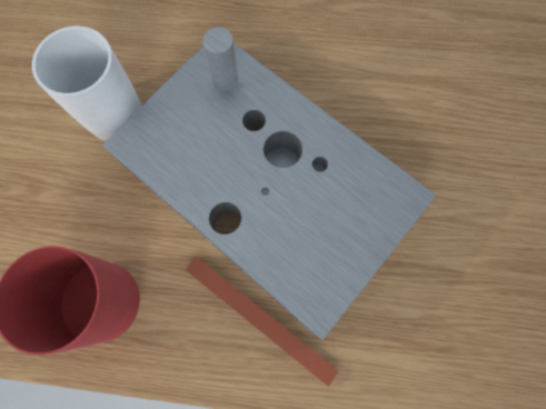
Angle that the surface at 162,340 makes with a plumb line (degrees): 90°
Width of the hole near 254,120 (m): 0.018 metres
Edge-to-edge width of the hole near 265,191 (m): 0.006 metres
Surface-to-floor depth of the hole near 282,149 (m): 0.034 metres
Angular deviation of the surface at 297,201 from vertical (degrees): 90°
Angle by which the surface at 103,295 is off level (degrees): 89°
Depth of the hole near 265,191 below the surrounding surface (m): 0.006 metres
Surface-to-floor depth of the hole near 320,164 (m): 0.017 metres
